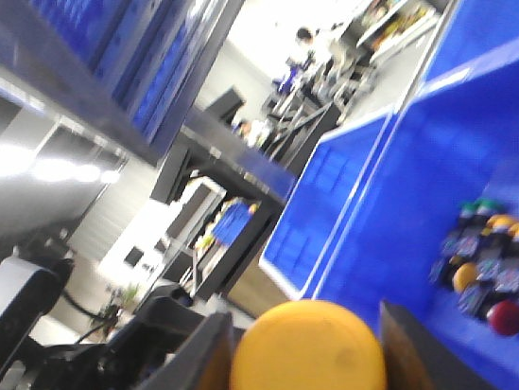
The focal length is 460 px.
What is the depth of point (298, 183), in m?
1.070
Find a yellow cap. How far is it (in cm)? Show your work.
Pixel: (307, 385)
Endpoints: (231, 377), (385, 377)
Apparent size = 385 - 231 = 154 px
True size ≈ 3.5 cm
Depth = focal length × true size / apparent size = 460 × 3.5 / 154 = 10.5 cm
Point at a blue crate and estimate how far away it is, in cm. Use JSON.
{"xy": [505, 128], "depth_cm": 57.0}
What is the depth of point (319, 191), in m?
1.078
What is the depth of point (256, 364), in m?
0.106
